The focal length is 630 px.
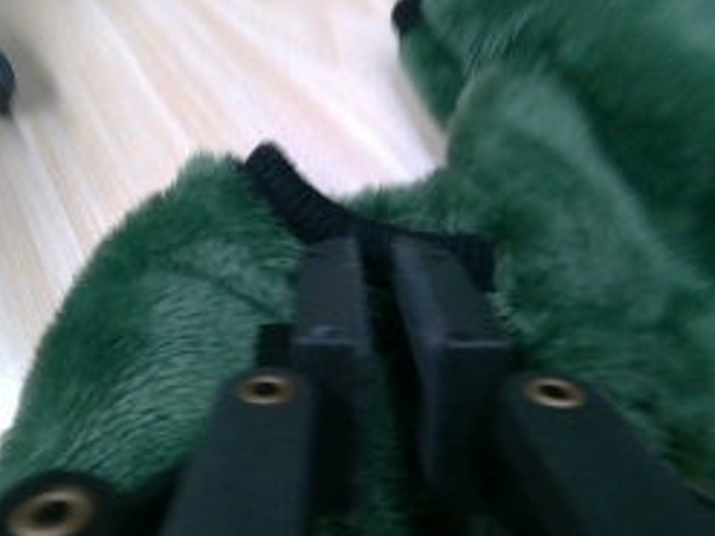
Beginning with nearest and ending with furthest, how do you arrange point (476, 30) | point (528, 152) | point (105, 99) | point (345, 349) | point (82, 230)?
point (345, 349)
point (528, 152)
point (476, 30)
point (82, 230)
point (105, 99)

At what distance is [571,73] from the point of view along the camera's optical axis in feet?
0.355

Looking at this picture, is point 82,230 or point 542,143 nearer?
point 542,143

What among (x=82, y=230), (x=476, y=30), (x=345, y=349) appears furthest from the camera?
(x=82, y=230)

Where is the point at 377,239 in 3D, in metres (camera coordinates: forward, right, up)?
(0.099, 0.003, 0.005)

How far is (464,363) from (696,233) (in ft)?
0.154

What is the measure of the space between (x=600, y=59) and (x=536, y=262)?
37 mm

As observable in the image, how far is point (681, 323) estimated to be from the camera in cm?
8.9

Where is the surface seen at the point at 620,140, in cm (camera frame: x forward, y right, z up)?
(10.1, 4.1, 2.0)

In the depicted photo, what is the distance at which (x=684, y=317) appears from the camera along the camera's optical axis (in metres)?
0.090

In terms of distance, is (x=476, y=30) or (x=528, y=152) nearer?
(x=528, y=152)

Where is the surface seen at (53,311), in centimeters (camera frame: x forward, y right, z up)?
(15.3, -7.6, -1.1)

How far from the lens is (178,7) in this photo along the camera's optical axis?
0.209 m

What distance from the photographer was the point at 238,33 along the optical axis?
0.199 metres

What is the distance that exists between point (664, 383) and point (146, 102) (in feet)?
0.523

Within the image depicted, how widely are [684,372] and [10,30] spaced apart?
22.9cm

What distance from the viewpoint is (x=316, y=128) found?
0.176m

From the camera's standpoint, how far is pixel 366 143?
173 mm

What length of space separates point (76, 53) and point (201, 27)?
43 millimetres

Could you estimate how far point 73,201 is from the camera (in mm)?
170

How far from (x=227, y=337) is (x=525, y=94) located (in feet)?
0.209

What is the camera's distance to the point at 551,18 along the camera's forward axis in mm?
115
